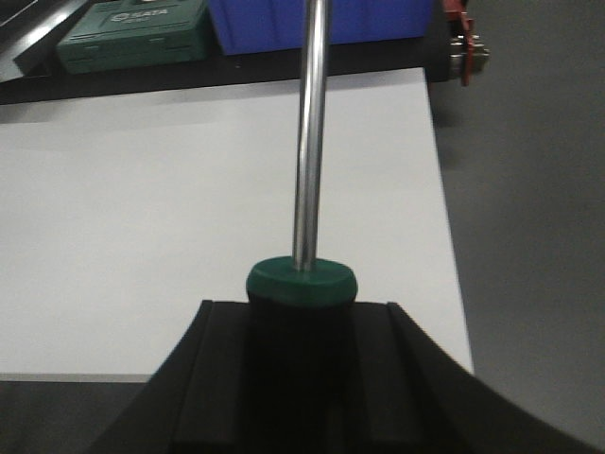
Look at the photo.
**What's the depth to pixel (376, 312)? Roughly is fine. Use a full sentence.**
Pixel (376, 312) sits 11 centimetres from the camera.

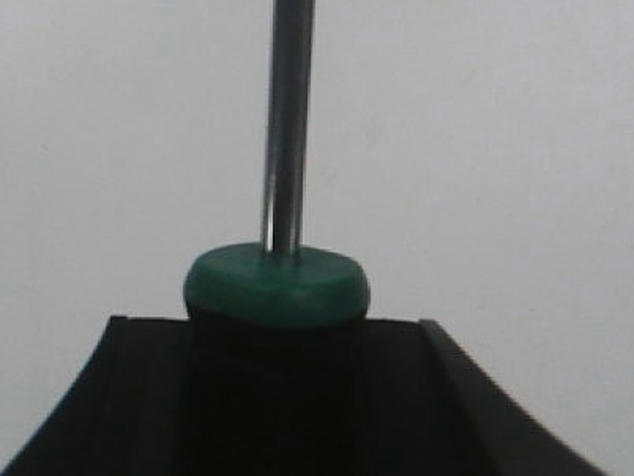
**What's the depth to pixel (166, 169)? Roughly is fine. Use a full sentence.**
Pixel (166, 169) sits 32 centimetres from the camera.

